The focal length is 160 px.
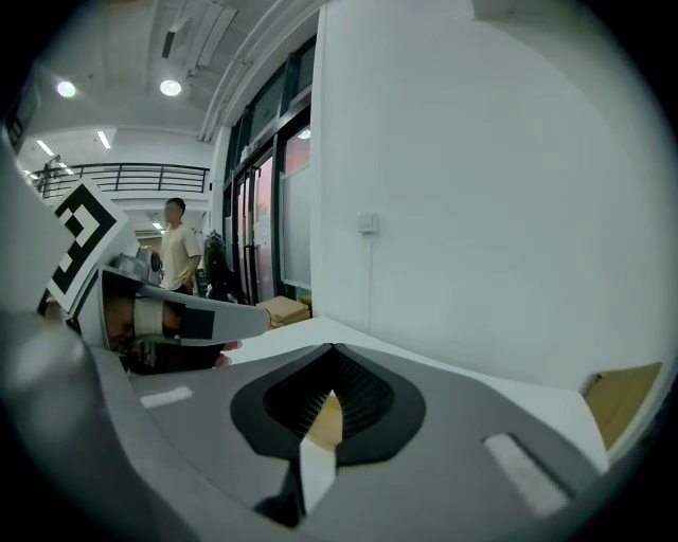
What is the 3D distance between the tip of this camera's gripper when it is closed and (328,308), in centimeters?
78.4

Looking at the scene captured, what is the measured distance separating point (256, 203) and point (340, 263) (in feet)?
6.23

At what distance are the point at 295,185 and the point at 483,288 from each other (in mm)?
1652

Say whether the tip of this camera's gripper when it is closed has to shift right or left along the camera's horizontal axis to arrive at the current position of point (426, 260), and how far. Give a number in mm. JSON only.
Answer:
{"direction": "right", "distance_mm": 321}

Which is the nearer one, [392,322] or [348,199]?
[392,322]

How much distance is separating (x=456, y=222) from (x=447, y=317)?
0.32 meters

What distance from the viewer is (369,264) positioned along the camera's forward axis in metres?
0.69

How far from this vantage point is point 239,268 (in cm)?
272.0

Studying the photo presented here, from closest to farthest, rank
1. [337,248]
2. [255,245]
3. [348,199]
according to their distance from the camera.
1. [348,199]
2. [337,248]
3. [255,245]

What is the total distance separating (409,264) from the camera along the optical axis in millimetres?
574

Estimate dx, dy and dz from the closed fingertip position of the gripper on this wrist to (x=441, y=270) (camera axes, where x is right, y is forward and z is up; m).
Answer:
(0.362, 0.392, 0.048)

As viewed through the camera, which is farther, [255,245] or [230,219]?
[230,219]

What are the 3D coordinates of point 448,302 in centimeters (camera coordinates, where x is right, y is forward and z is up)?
(38.1, 48.6, -11.5)

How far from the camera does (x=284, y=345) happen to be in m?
0.59

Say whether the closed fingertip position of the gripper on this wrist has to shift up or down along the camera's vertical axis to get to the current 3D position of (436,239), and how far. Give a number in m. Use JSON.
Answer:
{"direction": "up", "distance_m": 0.153}

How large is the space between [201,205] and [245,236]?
119.48 inches

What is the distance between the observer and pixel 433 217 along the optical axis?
19.52 inches

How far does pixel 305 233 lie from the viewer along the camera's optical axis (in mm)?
1438

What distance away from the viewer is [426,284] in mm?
536

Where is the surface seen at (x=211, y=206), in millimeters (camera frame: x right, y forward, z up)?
(-2920, 3001, 1429)

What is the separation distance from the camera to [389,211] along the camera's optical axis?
60.1 cm

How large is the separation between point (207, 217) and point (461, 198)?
199.13 inches

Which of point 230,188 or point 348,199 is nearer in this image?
point 348,199

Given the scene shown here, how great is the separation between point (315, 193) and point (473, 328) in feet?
3.07

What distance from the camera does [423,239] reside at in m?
0.53

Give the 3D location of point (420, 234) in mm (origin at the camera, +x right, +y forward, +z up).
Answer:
(294, 535, 124)

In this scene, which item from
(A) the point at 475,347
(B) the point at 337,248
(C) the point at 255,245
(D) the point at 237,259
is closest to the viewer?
(A) the point at 475,347
